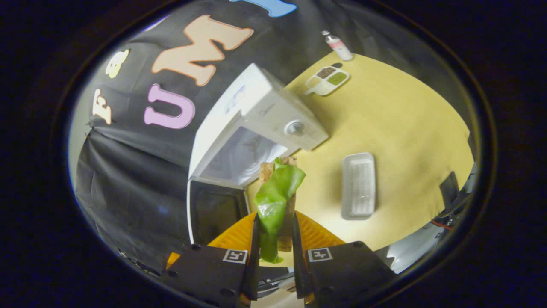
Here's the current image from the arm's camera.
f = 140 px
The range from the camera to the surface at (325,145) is 36.6 cm.
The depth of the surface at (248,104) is 21.7 cm.
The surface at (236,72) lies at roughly 45.0 cm from the camera.
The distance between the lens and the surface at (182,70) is 34.1 cm.
